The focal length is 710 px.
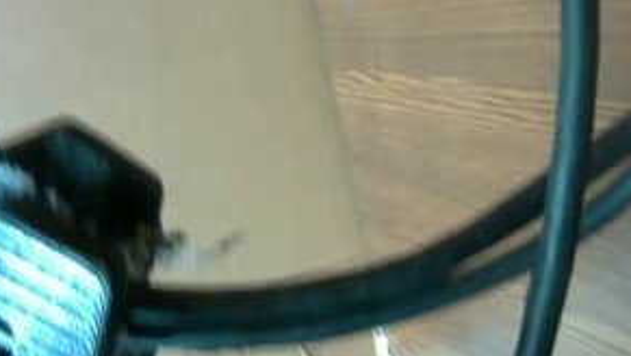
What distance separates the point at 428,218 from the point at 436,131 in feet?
0.336

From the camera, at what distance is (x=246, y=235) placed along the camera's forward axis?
32.07 inches

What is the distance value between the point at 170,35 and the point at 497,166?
1.258ft

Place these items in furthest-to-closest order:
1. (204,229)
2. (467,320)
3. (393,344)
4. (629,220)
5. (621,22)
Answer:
(393,344)
(204,229)
(467,320)
(629,220)
(621,22)

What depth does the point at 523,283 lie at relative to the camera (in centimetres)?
54.1

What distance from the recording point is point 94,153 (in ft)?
0.294

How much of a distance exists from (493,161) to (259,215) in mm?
348

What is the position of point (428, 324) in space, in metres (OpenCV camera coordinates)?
(0.122, 0.158, 0.743)

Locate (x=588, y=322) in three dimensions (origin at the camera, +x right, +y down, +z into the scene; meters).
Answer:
(0.194, 0.103, 0.476)

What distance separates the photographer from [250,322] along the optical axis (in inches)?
3.78

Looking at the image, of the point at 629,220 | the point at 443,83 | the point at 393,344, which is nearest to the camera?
the point at 629,220

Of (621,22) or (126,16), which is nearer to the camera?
(621,22)

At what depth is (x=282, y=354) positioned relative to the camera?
853mm

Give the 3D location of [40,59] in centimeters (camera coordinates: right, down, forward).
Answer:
(-25.6, -11.1, 71.2)

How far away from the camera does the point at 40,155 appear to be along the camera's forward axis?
0.088 meters

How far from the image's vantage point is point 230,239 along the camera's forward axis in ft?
2.615

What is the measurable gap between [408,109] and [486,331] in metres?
0.216

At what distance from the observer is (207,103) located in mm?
775

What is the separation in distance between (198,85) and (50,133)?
2.269ft

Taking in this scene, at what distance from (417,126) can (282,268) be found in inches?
11.10

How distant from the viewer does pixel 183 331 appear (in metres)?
0.092

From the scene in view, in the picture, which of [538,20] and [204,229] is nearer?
[538,20]

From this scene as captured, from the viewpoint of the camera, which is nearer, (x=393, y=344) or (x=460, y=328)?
(x=460, y=328)
